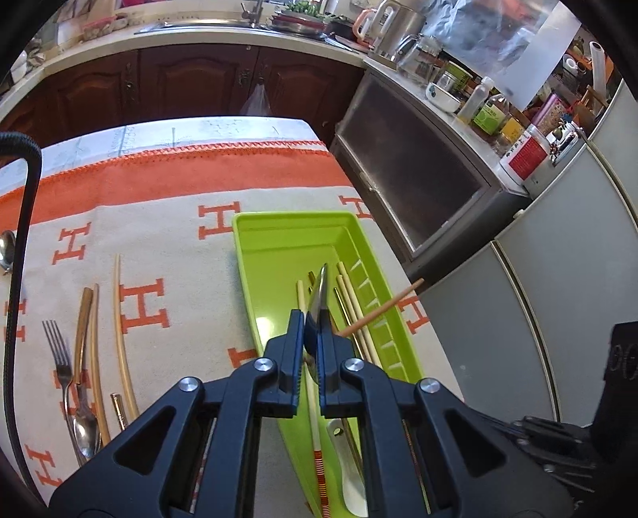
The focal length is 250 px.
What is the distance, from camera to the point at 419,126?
1.842ft

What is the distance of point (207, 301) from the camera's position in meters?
0.190

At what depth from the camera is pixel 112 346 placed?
0.447 ft

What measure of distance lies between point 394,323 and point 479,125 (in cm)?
74.6

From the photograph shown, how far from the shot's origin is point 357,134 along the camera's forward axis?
0.797 meters

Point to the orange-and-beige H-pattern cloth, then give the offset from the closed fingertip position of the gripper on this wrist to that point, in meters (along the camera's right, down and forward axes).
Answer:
[160, 223], offset (-0.152, -0.061, 0.081)

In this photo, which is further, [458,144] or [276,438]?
[458,144]

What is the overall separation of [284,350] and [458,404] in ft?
0.215

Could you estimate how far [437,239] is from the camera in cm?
57.7

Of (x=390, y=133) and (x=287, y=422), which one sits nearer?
(x=287, y=422)

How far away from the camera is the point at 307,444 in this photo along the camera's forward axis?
146 millimetres

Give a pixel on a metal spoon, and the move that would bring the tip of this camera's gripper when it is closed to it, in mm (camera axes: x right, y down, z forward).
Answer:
(319,295), offset (4, -13, -14)

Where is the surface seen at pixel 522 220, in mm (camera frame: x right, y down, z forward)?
(449, -62, 379)

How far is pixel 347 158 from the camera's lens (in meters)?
0.859

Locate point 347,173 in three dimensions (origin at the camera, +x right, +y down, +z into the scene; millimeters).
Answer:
(134, -295, 902)

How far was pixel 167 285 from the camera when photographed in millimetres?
184

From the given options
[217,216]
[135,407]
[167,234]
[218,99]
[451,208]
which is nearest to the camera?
[135,407]

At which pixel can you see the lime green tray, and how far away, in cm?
(279, 227), 21.8 cm

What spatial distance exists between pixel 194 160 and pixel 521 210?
0.615 meters

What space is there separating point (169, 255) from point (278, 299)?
10.9cm

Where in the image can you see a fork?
(60, 359)
